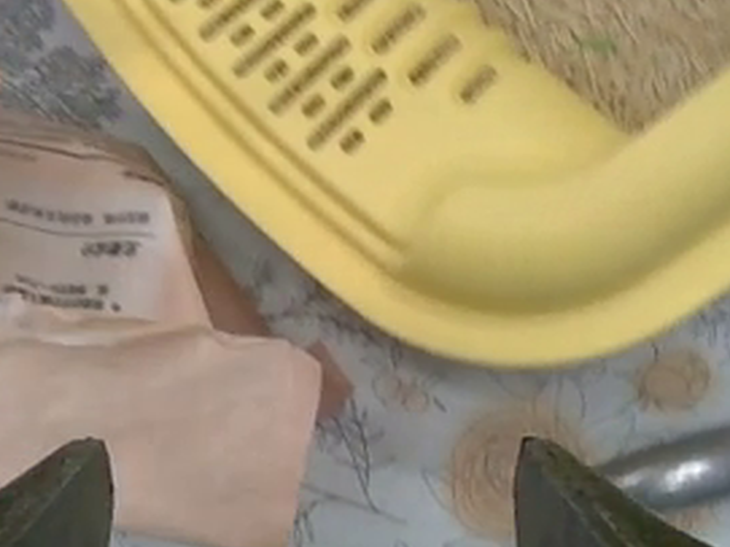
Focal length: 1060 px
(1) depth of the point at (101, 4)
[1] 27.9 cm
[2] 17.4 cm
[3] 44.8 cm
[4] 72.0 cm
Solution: 1
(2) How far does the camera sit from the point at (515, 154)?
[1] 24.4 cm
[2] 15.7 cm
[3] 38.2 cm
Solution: 1
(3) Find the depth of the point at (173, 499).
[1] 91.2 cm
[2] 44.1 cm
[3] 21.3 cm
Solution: 3
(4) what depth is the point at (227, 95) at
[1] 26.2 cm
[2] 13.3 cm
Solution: 1
